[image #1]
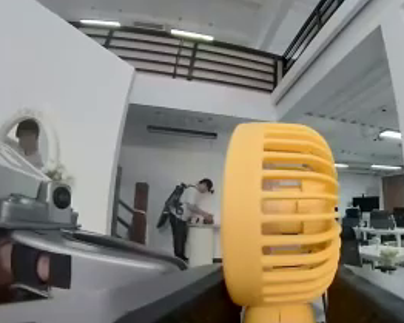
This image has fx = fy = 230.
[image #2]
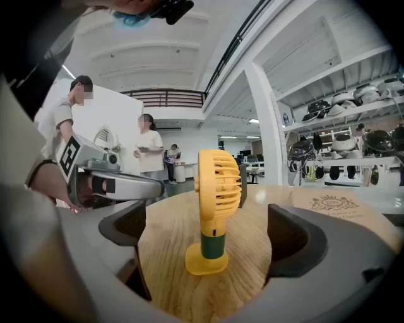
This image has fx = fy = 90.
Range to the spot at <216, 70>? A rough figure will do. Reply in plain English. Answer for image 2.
Around 2.4 m.
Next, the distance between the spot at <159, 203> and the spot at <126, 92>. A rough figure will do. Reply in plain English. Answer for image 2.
Somewhere around 4.7 m.
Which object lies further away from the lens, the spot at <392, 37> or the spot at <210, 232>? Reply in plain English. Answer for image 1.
I'd go with the spot at <210, 232>.
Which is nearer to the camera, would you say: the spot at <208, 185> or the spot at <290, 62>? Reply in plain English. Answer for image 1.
The spot at <290, 62>.
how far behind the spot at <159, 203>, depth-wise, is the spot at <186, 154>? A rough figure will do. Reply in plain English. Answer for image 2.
4.1 m behind.
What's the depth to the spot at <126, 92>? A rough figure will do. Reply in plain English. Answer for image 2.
It's about 2.7 m away.
